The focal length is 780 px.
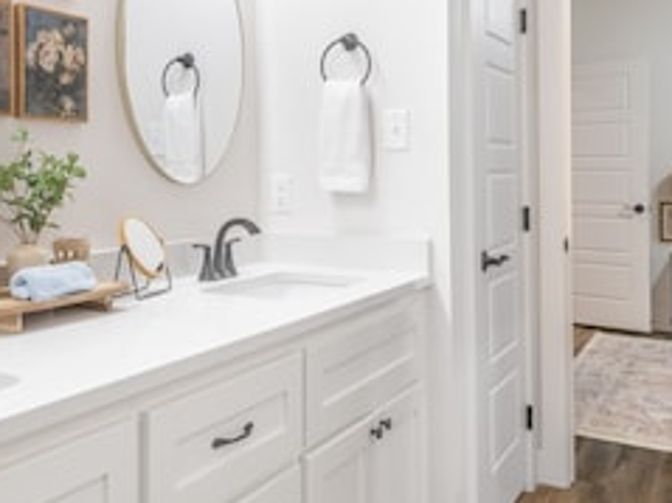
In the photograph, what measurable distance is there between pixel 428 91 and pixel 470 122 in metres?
0.20

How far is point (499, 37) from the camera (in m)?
2.70

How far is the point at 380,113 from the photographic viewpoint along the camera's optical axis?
7.62 ft

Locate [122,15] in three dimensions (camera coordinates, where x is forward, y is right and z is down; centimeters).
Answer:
(191, -56, -62)

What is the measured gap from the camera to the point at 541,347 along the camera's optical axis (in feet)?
10.4

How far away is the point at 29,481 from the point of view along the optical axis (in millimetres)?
997

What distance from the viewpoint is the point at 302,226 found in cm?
247

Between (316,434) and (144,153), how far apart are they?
86 cm

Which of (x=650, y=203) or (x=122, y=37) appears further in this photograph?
(x=650, y=203)

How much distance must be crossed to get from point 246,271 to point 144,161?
50cm

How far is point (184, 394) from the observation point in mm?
1285

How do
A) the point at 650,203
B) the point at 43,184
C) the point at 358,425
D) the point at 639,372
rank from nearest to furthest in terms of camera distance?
the point at 43,184 < the point at 358,425 < the point at 639,372 < the point at 650,203

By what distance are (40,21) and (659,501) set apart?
8.83 ft

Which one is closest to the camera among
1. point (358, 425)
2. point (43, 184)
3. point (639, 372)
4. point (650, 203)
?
point (43, 184)

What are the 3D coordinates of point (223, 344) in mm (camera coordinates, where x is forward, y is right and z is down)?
(1356, -203, 156)

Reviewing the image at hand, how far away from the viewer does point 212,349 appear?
1.32 meters

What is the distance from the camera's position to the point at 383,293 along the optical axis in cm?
197

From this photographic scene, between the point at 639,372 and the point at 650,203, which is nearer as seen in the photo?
the point at 639,372

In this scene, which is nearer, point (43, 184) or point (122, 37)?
point (43, 184)

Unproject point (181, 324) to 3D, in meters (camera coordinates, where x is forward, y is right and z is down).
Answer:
(1.53, -0.31, 0.14)

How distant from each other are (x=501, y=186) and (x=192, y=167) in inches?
44.4

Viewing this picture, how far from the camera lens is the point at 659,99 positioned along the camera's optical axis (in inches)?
227

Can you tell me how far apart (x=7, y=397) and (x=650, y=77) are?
220 inches
